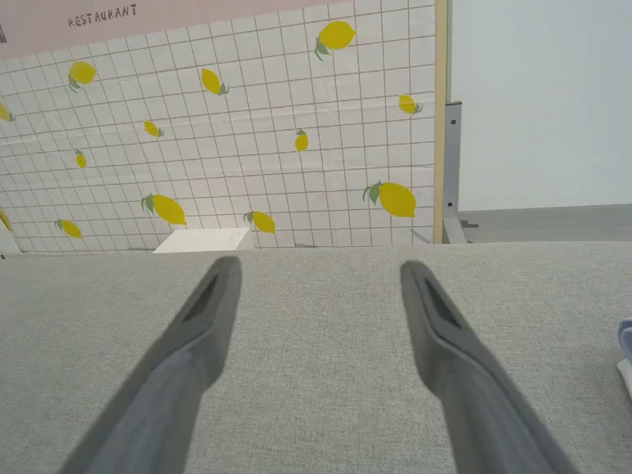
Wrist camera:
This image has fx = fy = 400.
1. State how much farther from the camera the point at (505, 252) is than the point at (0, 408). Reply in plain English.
Estimated 4.8 inches.
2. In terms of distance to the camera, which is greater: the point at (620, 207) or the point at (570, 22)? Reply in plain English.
The point at (620, 207) sits farther back.
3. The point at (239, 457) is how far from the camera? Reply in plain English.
Close to 9.5 inches.
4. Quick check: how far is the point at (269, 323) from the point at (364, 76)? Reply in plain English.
Somewhere around 25.0 inches.
